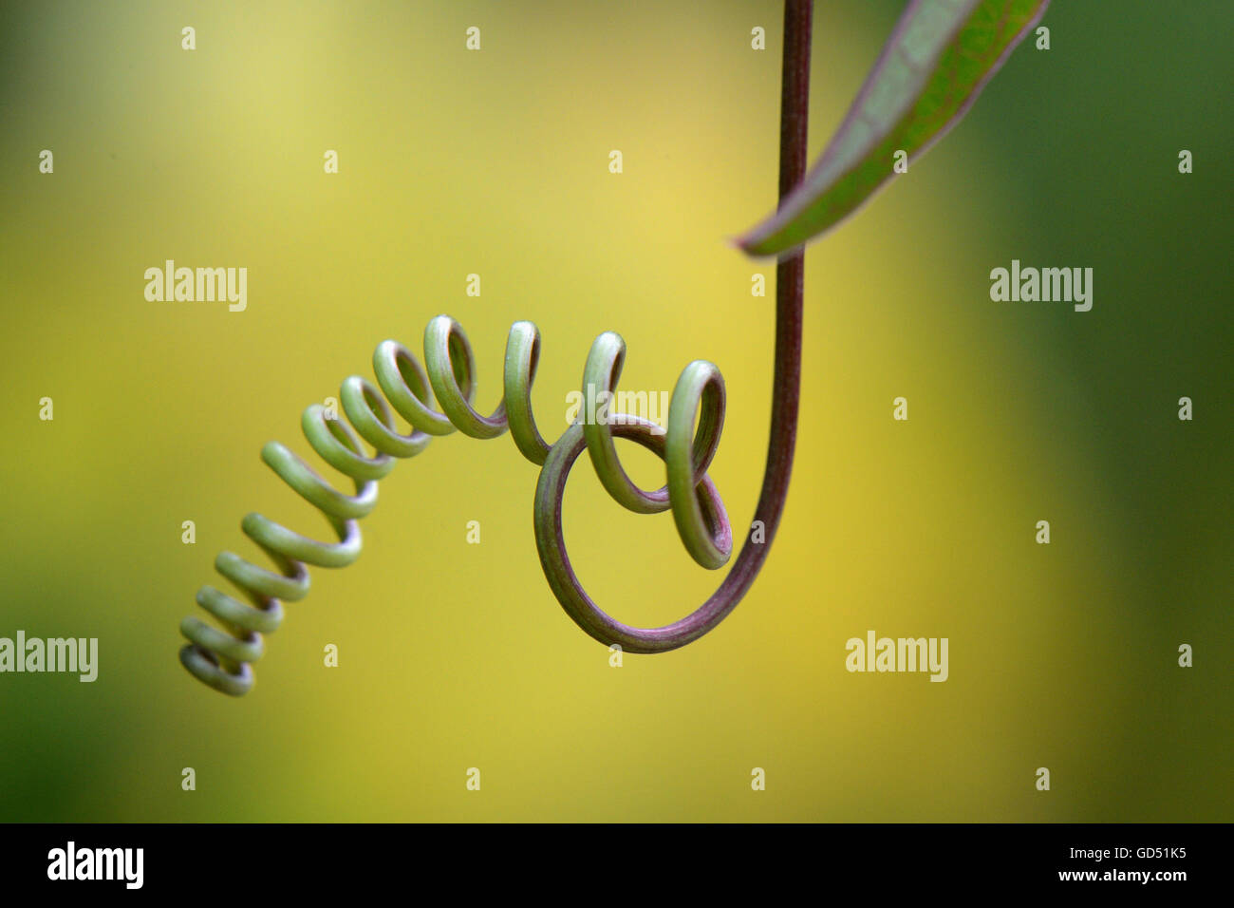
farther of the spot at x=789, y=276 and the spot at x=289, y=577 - The spot at x=289, y=577.
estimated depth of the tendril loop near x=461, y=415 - 10.7 cm.
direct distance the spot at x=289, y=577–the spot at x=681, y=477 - 3.8 cm.
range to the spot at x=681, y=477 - 9.5 cm.
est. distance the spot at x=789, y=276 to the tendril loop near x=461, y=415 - 2.6 cm.
